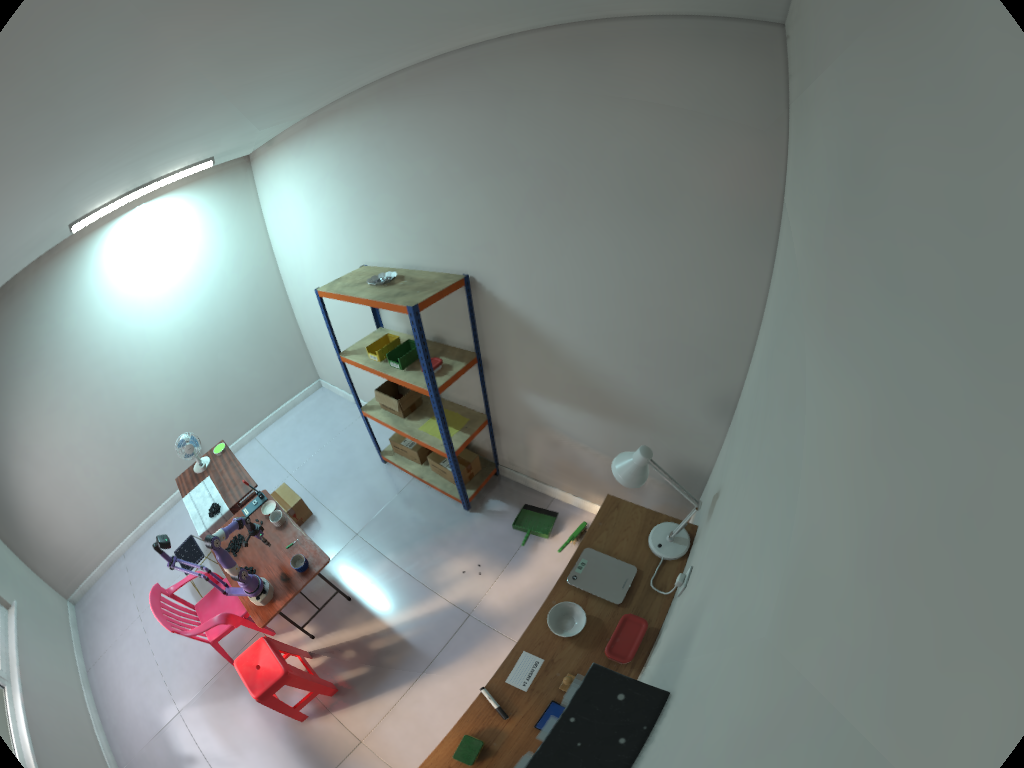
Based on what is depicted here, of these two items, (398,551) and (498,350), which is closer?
(498,350)

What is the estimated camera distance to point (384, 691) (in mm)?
1445

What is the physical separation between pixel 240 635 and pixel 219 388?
2.23 metres

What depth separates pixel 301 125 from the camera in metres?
1.82

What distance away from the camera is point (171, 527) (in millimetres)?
2251

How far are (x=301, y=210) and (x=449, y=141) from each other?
5.287 feet

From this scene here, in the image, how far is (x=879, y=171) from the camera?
20.0cm

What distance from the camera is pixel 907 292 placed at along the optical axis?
0.547 ft

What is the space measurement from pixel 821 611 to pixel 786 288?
827 millimetres

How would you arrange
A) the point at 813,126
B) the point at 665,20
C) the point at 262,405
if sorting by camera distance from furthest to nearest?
the point at 262,405 → the point at 665,20 → the point at 813,126

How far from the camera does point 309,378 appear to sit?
3.69 m

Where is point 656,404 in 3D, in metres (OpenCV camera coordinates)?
(0.660, 0.094, 1.622)

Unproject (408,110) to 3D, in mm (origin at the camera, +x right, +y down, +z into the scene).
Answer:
(-496, -1311, 1414)

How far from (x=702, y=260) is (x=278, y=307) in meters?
3.60

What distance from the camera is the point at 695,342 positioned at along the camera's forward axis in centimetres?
135.4

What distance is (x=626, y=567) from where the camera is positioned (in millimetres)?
1215

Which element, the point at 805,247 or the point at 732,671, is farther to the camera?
the point at 805,247

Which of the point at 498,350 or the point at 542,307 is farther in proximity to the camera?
the point at 498,350

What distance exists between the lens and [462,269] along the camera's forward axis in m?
1.82

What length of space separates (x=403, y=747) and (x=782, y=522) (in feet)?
6.70

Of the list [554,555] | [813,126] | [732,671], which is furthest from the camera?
[554,555]

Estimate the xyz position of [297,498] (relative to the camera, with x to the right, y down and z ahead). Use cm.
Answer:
(-156.5, 83.6, 233.7)

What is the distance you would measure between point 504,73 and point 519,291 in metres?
0.98
